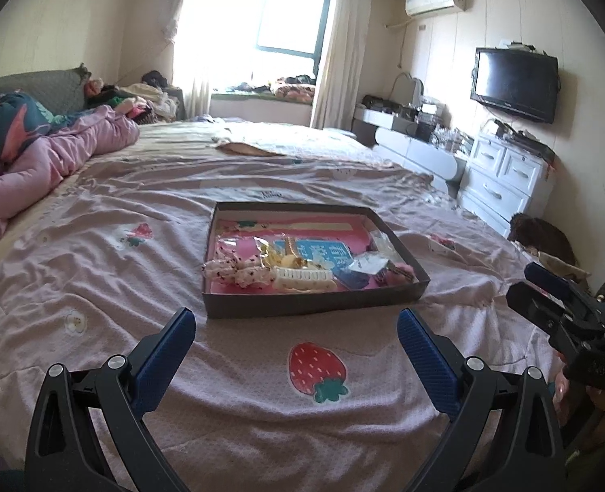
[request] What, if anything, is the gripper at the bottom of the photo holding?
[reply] The gripper is not holding anything.
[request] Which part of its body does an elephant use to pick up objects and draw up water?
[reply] Its trunk
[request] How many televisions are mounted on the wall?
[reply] There is one television mounted on the wall.
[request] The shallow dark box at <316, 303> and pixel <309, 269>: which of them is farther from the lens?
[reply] Pixel <309, 269>.
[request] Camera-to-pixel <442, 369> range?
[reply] Approx. 0.067 metres.
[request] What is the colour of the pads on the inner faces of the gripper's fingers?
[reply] Dark blue
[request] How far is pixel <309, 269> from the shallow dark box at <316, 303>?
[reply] Approx. 0.056 metres.
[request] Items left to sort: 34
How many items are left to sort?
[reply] 34 items
